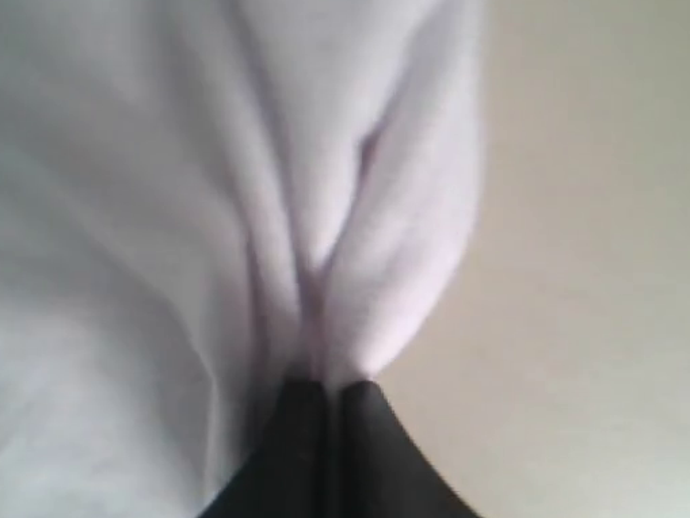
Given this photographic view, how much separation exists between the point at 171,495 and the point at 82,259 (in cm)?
5.1

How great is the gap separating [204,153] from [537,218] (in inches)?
2.59

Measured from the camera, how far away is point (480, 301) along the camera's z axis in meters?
0.134

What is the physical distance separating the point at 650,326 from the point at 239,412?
0.084 metres

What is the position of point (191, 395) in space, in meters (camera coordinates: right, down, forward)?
(-0.030, 0.027, 0.132)

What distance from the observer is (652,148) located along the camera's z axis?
13.3cm

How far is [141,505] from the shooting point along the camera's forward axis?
0.135m

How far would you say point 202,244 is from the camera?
12.8 cm

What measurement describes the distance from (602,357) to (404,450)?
64mm

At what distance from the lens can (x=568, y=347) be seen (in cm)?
13.7

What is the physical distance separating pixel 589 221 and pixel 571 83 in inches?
1.06

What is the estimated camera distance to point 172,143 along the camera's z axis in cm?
12.5

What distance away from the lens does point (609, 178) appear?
0.133 metres

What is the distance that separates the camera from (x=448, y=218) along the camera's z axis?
0.426 ft

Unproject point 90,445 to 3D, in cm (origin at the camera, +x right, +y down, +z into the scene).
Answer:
(-5.1, 3.7, 13.3)

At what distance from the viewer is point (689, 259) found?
0.137m

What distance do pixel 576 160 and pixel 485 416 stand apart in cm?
5.4

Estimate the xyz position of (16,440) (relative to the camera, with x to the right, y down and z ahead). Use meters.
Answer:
(-0.065, 0.036, 0.132)
